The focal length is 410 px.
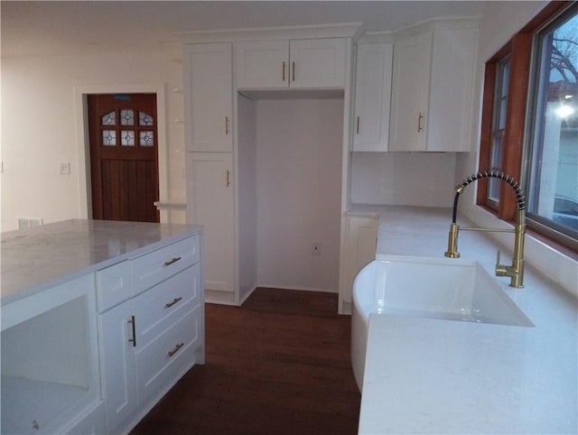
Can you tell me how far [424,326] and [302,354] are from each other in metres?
1.80

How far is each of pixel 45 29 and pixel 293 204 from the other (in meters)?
2.44

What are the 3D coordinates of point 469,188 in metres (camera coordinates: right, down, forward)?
(1.29, -0.21, 2.93)

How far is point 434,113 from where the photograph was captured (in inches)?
118

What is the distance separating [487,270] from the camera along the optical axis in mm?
1501

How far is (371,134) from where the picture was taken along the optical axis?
3.25 meters

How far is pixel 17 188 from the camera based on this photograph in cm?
433

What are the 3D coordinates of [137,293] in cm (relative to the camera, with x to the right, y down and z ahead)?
(-65, 33, 175)

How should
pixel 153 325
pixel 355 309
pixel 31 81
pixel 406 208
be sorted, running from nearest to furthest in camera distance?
pixel 355 309, pixel 153 325, pixel 406 208, pixel 31 81

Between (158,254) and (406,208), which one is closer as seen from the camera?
(158,254)

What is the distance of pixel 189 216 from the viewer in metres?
3.41

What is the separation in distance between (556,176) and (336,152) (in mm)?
2025

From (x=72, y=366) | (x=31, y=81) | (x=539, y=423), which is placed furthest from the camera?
(x=31, y=81)

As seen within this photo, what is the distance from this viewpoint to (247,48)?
3117mm

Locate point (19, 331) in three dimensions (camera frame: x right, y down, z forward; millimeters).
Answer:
(-1054, 447, 1601)

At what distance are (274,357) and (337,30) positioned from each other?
230 cm

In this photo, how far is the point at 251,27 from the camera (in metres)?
3.01

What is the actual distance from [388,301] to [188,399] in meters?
1.15

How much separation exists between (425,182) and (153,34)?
2.56m

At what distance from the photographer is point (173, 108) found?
3826 millimetres

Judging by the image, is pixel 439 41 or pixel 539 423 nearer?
pixel 539 423

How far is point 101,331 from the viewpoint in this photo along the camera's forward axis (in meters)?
1.54

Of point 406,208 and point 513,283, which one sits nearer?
point 513,283
